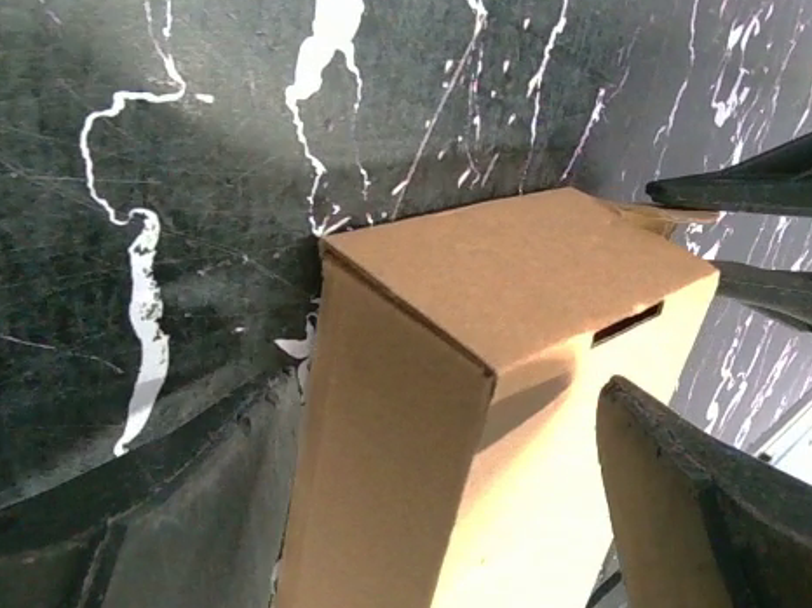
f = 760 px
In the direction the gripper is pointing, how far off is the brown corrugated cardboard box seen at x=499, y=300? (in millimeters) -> 14 millimeters
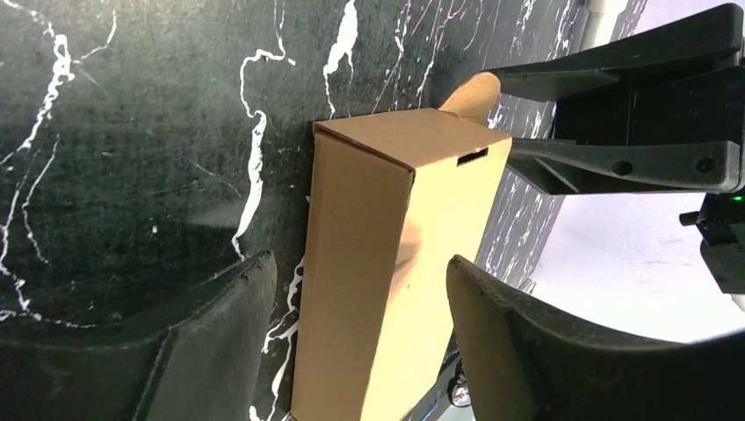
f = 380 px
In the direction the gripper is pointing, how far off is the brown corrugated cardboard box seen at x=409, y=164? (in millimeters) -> 14 millimeters
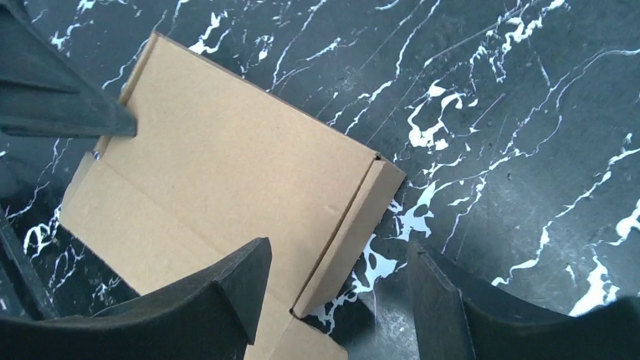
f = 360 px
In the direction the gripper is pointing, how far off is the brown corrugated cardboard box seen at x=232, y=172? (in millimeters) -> 63 millimeters
